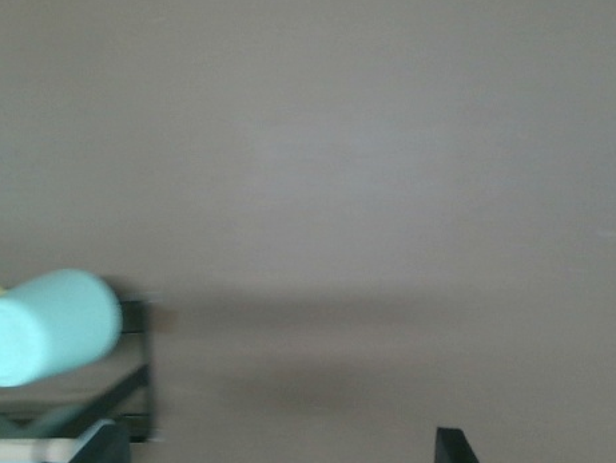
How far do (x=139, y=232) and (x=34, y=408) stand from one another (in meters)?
0.198

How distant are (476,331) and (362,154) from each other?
0.193m

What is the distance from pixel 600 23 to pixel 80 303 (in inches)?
19.59

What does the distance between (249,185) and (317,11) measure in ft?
0.549

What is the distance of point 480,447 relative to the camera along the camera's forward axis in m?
0.474

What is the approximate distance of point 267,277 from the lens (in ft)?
1.570

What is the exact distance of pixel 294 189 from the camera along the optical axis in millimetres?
475

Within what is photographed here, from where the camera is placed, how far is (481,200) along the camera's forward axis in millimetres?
468

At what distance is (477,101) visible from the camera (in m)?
0.466

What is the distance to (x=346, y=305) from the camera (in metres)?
0.476

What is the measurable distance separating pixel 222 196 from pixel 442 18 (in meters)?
0.255

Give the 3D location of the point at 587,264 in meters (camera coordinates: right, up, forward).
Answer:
(0.257, -0.030, 0.465)

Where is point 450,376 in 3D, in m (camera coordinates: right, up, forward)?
(0.134, -0.135, 0.473)

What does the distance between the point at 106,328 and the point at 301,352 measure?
17.3 centimetres

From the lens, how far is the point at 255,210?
477 millimetres

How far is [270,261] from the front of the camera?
0.478 m

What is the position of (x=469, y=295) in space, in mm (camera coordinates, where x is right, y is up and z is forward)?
(149, -59, 471)

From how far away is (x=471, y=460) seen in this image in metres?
0.124
